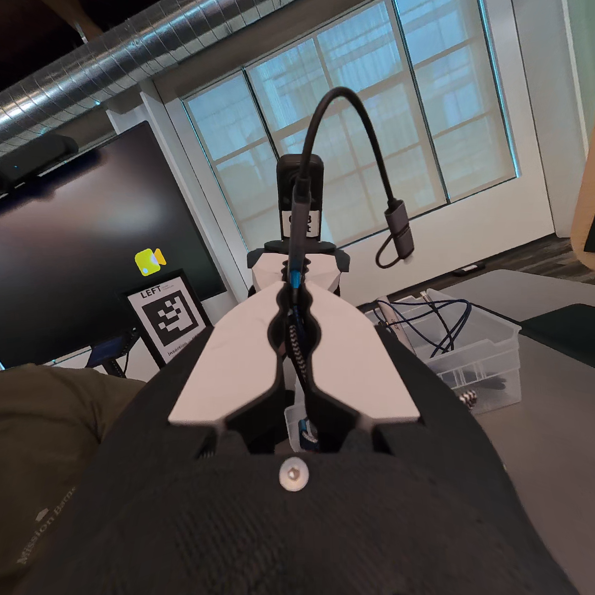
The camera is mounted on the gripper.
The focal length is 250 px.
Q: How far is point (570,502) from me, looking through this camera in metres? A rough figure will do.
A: 0.2 m from the camera.
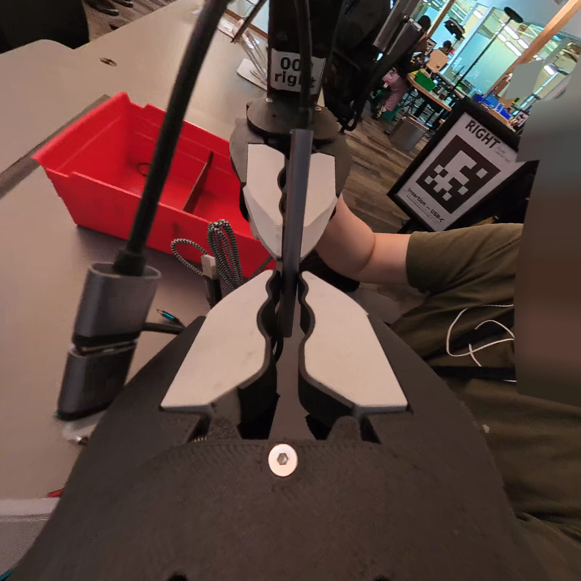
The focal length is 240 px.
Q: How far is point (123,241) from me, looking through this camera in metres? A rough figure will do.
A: 0.4 m from the camera.
